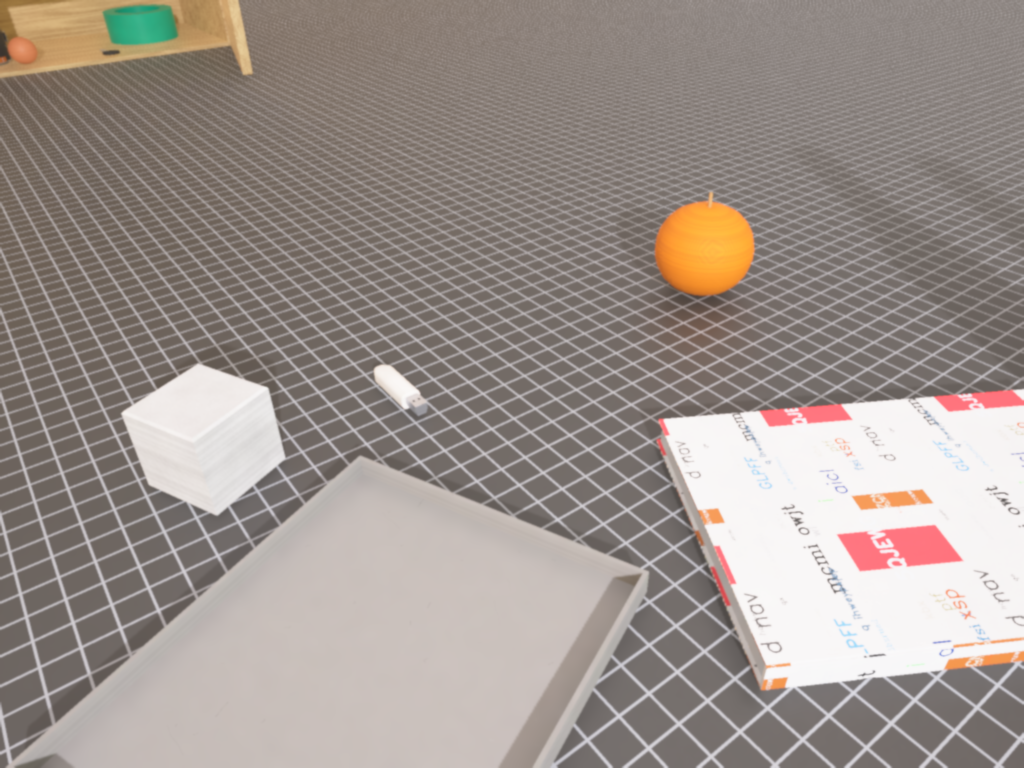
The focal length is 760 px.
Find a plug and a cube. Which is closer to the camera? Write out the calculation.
Plug: at (400, 389), depth ≈ 45.2 cm
Cube: at (205, 437), depth ≈ 36.0 cm
Compare the depths: 36.0 < 45.2
Closer: cube
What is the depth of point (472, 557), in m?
0.353
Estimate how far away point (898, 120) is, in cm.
91.1
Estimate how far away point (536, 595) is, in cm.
33.4
